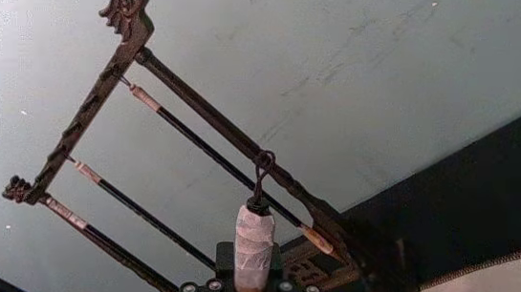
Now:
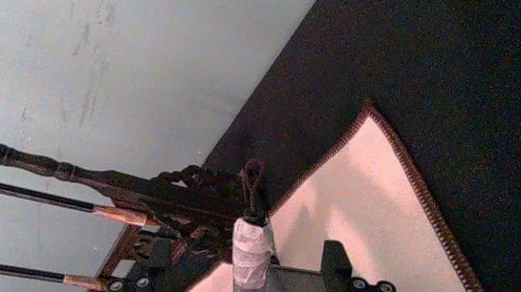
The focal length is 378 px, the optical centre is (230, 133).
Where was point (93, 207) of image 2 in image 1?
[300, 223]
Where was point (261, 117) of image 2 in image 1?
[418, 200]
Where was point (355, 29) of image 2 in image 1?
out of view
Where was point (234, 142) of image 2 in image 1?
[378, 212]
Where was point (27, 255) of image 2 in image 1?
[129, 236]
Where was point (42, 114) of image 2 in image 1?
hidden
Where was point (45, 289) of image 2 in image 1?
[121, 273]
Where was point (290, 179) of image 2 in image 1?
[451, 264]
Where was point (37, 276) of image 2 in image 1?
[203, 260]
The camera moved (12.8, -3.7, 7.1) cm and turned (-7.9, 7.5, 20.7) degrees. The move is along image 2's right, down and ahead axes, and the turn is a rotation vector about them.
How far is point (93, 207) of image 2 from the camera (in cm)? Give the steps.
Match in image 1: (300, 223)
Lens distortion: small
Corrected for the turn = (300, 223) rotated by (7.9, -7.5, -20.7) degrees = (267, 149)
Disparity in x = 267 - 93 = 174 px
Pixels from centre = 267 - 230 = 37 px
Depth = (focal length · move right - pixels from centre · move ahead) / disparity = (378 · 12.8 - 37 · 7.1) / 174 = (4838.4 - 262.7) / 174 = 4575.7 / 174 = 26.3 cm
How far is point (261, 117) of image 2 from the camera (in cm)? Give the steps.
Match in image 1: (418, 200)
Lens distortion: small
Corrected for the turn = (418, 200) rotated by (7.9, -7.5, -20.7) degrees = (362, 88)
Disparity in x = 362 - 261 = 101 px
Pixels from centre = 362 - 230 = 132 px
Depth = (focal length · move right - pixels from centre · move ahead) / disparity = (378 · 12.8 - 132 · 7.1) / 101 = (4838.4 - 937.2) / 101 = 3901.2 / 101 = 38.6 cm
